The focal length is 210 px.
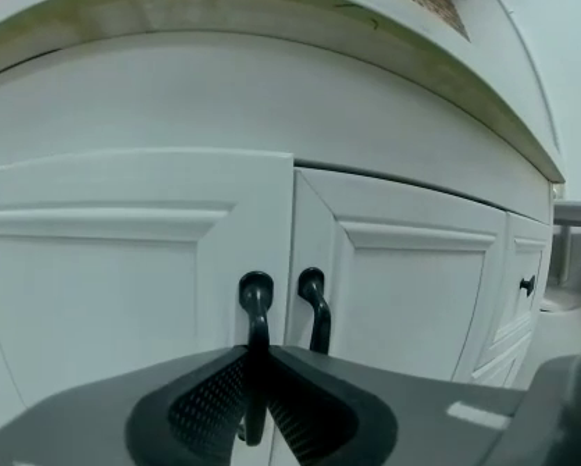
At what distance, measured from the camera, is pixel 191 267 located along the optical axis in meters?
0.12

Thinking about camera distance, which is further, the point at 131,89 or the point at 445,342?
the point at 445,342

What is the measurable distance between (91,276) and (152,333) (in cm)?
5.8

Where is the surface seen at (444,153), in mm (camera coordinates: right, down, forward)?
(140, -72, 168)

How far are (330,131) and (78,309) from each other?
21.4 cm

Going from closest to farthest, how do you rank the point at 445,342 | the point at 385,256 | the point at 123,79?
1. the point at 123,79
2. the point at 385,256
3. the point at 445,342

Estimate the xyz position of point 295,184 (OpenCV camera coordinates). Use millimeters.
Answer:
(3, -30, 129)

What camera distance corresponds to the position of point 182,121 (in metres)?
0.11

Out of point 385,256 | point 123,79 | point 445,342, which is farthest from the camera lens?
point 445,342

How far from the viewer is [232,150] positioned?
0.376 ft

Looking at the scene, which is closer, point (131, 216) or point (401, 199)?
point (131, 216)

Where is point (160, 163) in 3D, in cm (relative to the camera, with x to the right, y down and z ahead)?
(-7.9, -4.5, 11.2)

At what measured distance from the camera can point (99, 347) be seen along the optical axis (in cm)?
10.0

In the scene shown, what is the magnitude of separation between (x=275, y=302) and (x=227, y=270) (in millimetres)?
38

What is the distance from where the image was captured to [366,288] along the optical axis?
0.495 ft

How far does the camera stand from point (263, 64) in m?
0.12

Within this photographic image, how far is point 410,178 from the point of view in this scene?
158mm

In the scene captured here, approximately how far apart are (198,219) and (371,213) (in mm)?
117

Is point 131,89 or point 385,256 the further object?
point 385,256

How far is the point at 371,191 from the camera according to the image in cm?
14.6

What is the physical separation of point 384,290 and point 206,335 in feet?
0.44

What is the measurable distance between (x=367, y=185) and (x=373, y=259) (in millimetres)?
53

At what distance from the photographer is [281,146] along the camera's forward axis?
125 mm
